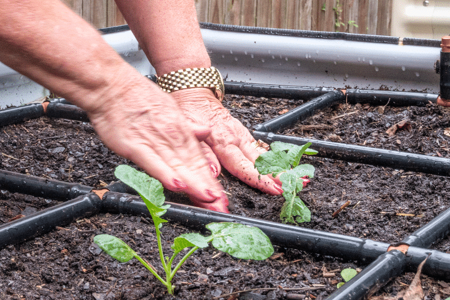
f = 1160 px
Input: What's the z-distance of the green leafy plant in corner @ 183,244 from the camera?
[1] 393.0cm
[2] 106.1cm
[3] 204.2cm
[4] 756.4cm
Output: 2
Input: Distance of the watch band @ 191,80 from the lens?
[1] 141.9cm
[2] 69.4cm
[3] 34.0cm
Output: 1
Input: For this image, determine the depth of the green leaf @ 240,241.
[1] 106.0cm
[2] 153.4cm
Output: 1
